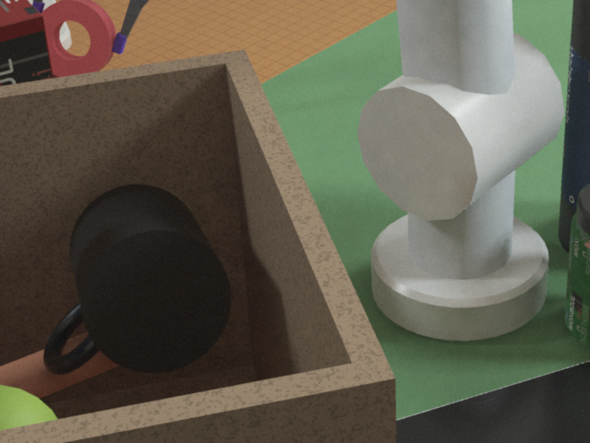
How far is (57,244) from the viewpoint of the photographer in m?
0.799

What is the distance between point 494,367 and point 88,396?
25.9cm

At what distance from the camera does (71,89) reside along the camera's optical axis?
748 mm

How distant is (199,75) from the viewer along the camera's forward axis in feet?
2.499

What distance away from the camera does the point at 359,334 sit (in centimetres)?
55.3

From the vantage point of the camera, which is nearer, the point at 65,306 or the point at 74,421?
the point at 74,421

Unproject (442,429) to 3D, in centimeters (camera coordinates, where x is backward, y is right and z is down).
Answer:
(-81.3, 8.8, 12.4)

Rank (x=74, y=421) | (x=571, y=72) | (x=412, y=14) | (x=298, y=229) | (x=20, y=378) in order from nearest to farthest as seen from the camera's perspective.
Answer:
(x=74, y=421), (x=298, y=229), (x=20, y=378), (x=412, y=14), (x=571, y=72)

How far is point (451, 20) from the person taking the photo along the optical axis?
795 mm

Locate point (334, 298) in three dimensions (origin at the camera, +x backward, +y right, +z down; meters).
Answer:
(-0.574, 0.017, 0.032)

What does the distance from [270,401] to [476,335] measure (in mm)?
386

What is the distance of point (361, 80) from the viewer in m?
1.206

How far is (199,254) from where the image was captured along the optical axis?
69.1cm

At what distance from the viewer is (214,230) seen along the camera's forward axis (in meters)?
0.819

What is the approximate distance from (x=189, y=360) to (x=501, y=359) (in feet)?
0.837

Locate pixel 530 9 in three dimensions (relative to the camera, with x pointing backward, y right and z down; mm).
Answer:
(-1307, 226, -203)

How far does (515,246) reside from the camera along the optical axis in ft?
3.017

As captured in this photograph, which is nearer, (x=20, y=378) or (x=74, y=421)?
(x=74, y=421)

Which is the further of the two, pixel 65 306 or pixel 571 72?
pixel 571 72

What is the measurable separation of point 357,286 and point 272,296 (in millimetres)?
224

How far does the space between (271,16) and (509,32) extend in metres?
2.533

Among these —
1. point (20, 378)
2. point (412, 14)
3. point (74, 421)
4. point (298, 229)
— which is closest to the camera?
point (74, 421)

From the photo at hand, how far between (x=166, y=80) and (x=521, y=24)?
0.605 metres
